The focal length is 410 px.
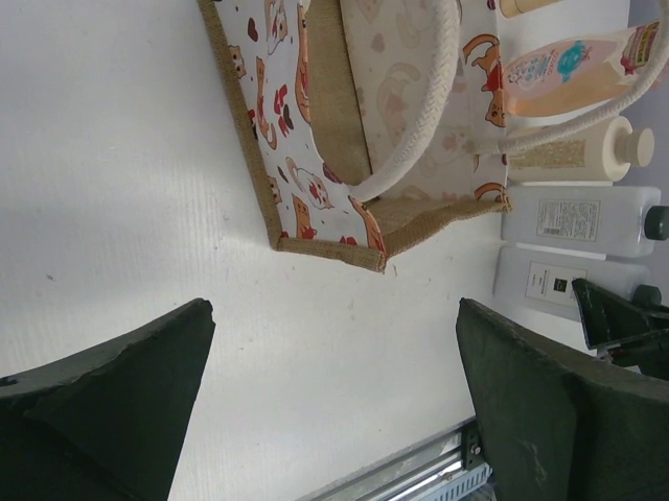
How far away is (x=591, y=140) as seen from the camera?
43.3cm

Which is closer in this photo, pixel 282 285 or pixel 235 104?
pixel 235 104

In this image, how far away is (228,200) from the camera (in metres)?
0.350

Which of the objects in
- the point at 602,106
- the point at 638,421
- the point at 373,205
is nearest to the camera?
the point at 638,421

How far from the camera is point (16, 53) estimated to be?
0.263 m

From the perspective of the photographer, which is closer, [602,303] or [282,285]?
[282,285]

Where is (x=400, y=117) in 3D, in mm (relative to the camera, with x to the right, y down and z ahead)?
(58, -122, 362)

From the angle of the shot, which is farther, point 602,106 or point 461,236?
point 461,236

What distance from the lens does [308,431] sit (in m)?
0.428

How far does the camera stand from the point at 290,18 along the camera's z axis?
0.706ft

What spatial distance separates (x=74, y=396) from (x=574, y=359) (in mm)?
99

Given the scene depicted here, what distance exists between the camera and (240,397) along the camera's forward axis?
381 mm

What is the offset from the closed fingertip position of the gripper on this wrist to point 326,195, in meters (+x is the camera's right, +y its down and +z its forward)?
(-0.005, -0.054, 0.104)

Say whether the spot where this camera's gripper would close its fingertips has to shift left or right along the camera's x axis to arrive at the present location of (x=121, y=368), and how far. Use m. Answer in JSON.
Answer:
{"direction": "left", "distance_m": 0.045}

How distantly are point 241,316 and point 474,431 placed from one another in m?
0.399

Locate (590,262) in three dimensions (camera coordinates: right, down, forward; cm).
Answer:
(28.9, 0.9, 46.0)

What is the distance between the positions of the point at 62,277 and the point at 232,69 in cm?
20.5

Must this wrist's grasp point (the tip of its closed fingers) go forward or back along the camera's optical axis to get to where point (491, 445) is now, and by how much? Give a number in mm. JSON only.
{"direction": "back", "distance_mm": 35}

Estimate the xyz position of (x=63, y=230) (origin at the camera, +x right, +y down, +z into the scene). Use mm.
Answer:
(-194, -18, 290)

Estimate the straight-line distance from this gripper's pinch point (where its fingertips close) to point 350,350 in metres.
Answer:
0.306

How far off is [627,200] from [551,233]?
0.288 feet

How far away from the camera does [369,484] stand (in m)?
0.482

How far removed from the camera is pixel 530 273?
0.521 m

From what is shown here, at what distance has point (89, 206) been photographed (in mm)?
296

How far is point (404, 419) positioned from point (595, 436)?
467mm

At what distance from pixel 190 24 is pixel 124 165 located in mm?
122

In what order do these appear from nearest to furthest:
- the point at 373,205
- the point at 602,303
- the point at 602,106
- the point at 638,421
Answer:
the point at 638,421, the point at 602,106, the point at 373,205, the point at 602,303
